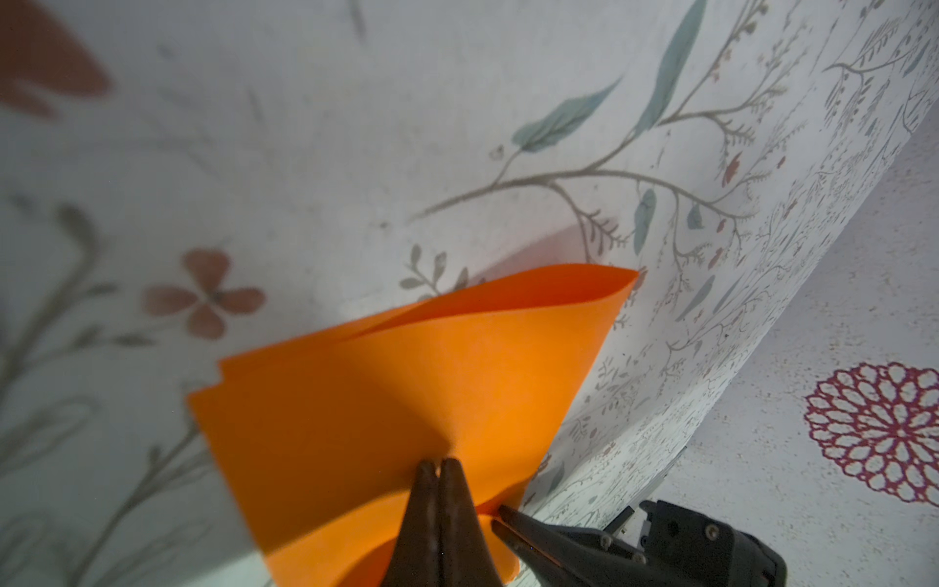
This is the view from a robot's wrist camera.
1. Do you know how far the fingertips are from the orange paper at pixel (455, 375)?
~36 mm
